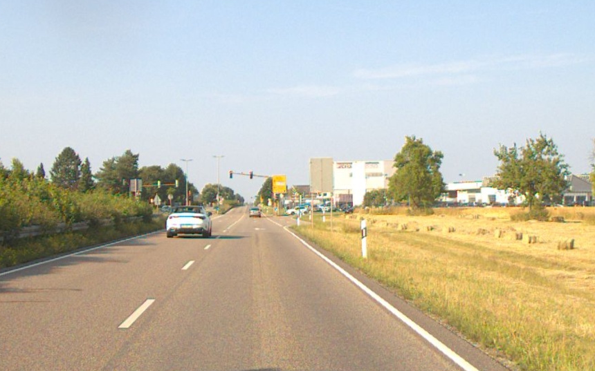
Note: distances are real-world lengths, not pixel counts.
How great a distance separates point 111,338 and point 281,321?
9.10 ft

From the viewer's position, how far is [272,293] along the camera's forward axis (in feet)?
61.4

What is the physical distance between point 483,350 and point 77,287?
975cm

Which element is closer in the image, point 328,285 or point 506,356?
point 506,356

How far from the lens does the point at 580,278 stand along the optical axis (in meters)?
27.1

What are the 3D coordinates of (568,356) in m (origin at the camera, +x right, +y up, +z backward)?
(2.76, -1.67, -11.42)

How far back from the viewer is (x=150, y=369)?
33.4 feet

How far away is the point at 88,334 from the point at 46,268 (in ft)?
41.8

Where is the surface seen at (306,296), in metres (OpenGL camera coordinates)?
(0.15, -1.75, -18.52)

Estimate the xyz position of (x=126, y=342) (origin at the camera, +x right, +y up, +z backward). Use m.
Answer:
(-1.85, -1.62, -12.04)

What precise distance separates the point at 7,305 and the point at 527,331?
7.64m

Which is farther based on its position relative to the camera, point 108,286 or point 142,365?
point 108,286

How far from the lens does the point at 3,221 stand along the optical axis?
27.7 m

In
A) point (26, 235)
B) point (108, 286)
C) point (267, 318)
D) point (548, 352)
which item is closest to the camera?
point (548, 352)

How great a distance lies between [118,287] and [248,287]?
2.30 m

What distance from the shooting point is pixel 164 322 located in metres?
14.1

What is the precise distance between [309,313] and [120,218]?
118ft

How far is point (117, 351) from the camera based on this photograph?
443 inches

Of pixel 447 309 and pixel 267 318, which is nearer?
pixel 267 318

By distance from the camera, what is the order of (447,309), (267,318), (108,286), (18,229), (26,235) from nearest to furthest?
(267,318) < (447,309) < (108,286) < (18,229) < (26,235)

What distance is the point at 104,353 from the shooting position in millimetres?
11265

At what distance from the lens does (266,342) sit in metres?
12.3

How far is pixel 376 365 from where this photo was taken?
10.6 meters
